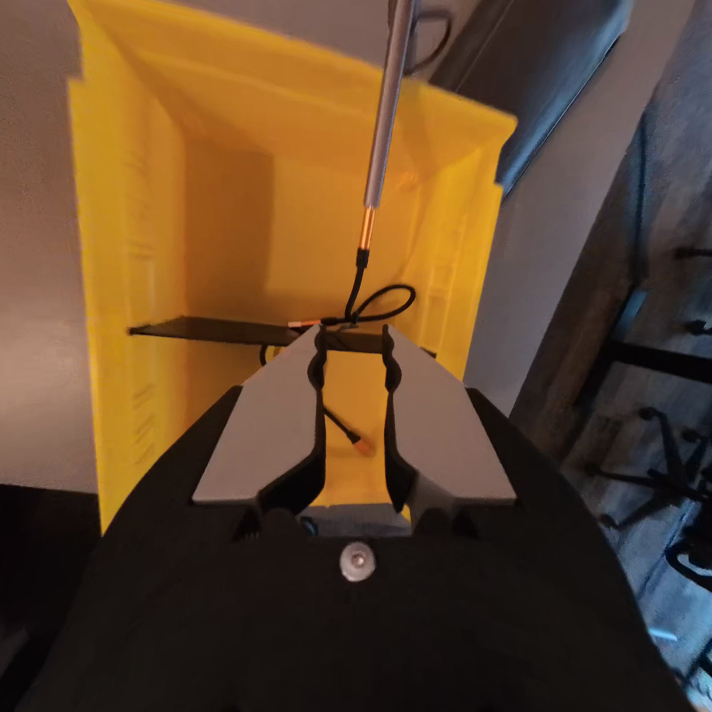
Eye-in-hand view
Let me know the depth of the surface at (56, 297). [millimetres] Number only.
=> 227
Let me know the depth of the surface at (682, 487). [millimetres] Number only.
=> 1342
Let me know the depth of the surface at (684, 682). [millimetres] Number only.
=> 2202
